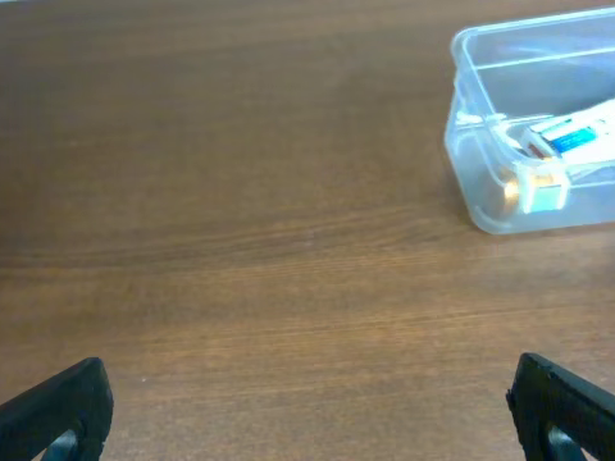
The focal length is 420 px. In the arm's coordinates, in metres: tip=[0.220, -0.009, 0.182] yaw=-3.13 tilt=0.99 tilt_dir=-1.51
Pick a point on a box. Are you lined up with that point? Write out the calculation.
Box: pixel (546, 65)
Going straight down, the gripper lands at: (334, 439)
Gap right in the picture ≈ 0.177 m
Gap up in the picture ≈ 0.264 m
Picture right, in the arm's axes = (cos(yaw), sin(yaw)) = (cos(-3.13), sin(-3.13)) = (-1.000, -0.012)
Picture up, in the arm's axes = (-sin(yaw), cos(yaw)) = (0.012, -1.000)
Move = gap right × picture right + gap up × picture up = 0.177 × (-1.000, -0.012) + 0.264 × (0.012, -1.000) = (-0.174, -0.266) m
New position = tip + move = (0.220, -0.009) + (-0.174, -0.266) = (0.046, -0.275) m
Distance to move = √((-0.174)² + (-0.266)²) = 0.318 m
Lined up (within 0.02 m)? 0.318 ≥ 0.02, so no
